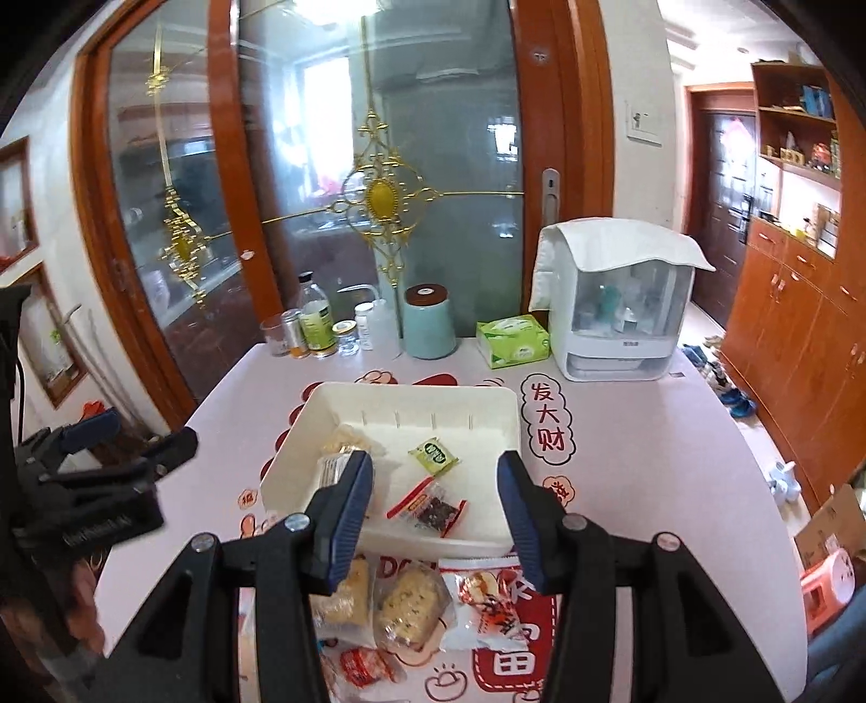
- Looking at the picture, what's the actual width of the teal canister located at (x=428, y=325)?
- Around 4.0 inches.
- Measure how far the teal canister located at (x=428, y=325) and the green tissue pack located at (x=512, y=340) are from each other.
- Around 6.6 inches.
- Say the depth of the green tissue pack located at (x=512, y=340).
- Around 24.9 inches.
